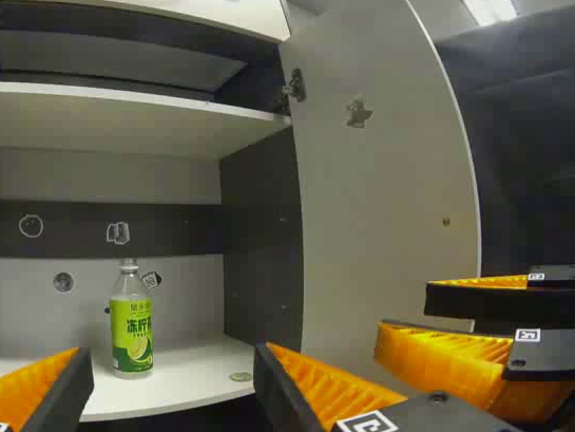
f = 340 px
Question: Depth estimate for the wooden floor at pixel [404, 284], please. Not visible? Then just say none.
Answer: none

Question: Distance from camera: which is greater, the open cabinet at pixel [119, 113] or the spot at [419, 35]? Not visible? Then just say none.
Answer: The open cabinet at pixel [119, 113].

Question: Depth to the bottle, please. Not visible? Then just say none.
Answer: About 42.3 centimetres.

